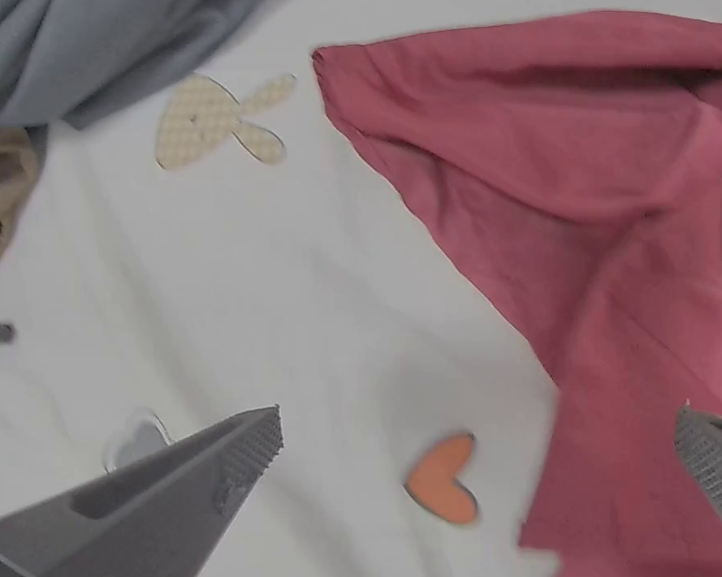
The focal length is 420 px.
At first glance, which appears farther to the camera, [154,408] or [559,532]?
[154,408]

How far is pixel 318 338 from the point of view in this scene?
19.5 cm

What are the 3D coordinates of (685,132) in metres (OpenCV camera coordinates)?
(0.175, -0.082, 0.174)

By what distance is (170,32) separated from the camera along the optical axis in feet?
0.670

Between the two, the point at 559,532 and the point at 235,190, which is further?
the point at 235,190

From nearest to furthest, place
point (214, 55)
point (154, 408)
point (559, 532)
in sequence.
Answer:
point (559, 532), point (154, 408), point (214, 55)

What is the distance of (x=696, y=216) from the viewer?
171 millimetres

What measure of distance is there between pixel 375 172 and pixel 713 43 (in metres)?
0.211

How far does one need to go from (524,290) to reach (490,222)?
3.6 cm

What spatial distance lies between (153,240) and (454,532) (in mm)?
197

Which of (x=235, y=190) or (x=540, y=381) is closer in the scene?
(x=540, y=381)

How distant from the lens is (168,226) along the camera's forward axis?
8.40 inches

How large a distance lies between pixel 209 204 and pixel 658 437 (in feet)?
0.798

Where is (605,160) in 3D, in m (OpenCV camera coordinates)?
(0.122, -0.063, 0.181)

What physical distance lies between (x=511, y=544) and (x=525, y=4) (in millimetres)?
303

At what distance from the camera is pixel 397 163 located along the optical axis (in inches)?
7.69

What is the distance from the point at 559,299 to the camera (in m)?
0.179

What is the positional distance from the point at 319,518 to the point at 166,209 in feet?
0.536

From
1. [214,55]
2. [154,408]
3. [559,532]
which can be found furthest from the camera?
[214,55]

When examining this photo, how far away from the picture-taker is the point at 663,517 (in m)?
0.153

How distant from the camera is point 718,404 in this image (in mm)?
156

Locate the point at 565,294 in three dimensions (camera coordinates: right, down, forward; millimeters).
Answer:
(92, 5, 178)

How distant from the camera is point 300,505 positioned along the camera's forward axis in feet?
0.602
